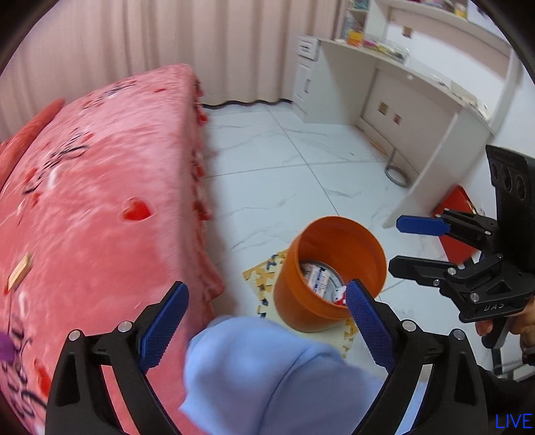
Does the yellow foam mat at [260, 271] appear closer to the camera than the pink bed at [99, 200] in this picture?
No.

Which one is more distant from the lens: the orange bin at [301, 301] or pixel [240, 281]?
It's pixel [240, 281].

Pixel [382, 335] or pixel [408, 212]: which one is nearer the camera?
Pixel [382, 335], I think.

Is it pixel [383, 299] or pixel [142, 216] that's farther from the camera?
Probably pixel [383, 299].

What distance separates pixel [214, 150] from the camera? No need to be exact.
1.15 m from the camera.

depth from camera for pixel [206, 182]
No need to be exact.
The depth is 0.99 m.

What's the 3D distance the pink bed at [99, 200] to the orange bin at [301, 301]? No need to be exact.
Approximately 0.41 m.

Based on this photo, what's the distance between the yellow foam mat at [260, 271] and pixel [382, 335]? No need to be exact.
Roughly 0.68 m in a straight line.

